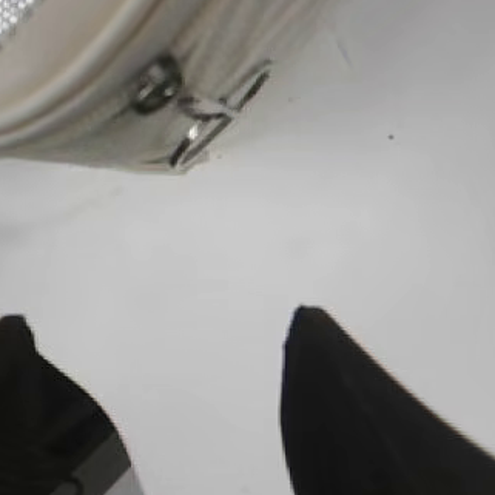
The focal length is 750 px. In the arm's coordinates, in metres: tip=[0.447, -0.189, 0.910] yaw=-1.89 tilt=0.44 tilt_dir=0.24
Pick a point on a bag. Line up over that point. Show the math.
Bag: at (94, 20)
Where the gripper would land: (247, 273)
Offset right in the image ≈ -0.008 m
Offset up in the image ≈ 0.055 m
Image right, in the arm's axes = (cos(yaw), sin(yaw)) = (cos(-1.89), sin(-1.89)) = (-0.314, -0.949)
Image up, in the arm's axes = (-sin(yaw), cos(yaw)) = (0.949, -0.314)
Move = offset right · image right + offset up · image up = -0.008 · (-0.314, -0.949) + 0.055 · (0.949, -0.314) = (0.055, -0.010) m
Target = tip + move = (0.447, -0.189) + (0.055, -0.010) = (0.502, -0.199) m
Length of the move = √(0.055² + (-0.010)²) = 0.056 m
Lined up to begin with (within 0.02 m)? 0.056 ≥ 0.02, so no
